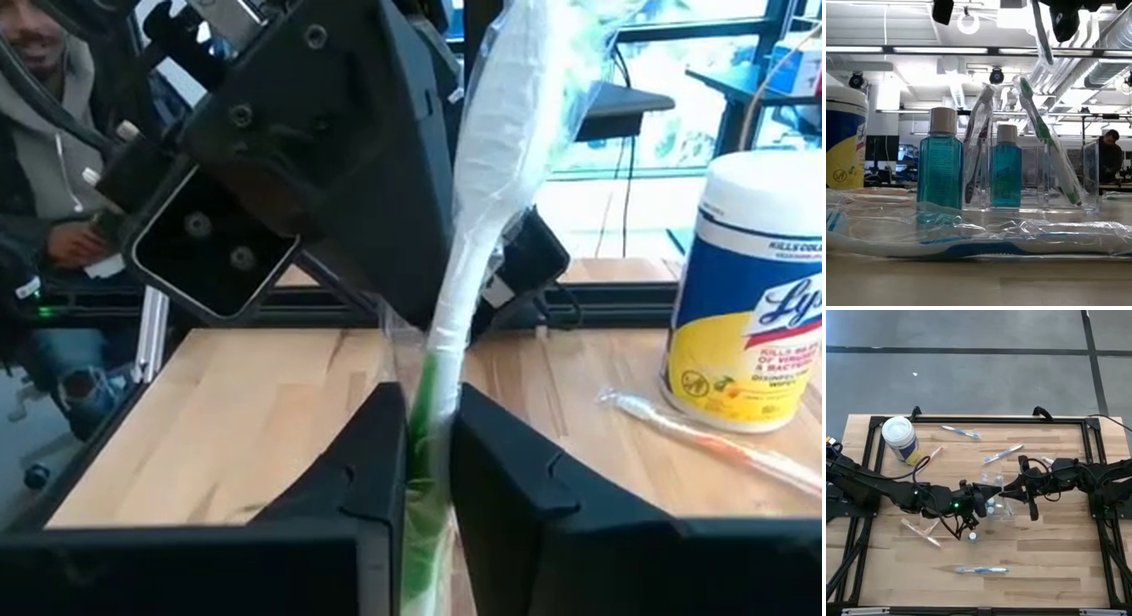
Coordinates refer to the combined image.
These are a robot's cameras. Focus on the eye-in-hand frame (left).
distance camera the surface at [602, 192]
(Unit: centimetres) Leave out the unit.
358.1

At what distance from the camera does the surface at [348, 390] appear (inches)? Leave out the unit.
21.6

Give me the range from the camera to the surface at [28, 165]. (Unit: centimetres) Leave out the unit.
110.0

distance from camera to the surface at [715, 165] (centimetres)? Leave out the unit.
43.4

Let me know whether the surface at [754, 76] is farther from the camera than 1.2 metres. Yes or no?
yes

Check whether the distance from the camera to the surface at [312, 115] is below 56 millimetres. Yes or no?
no

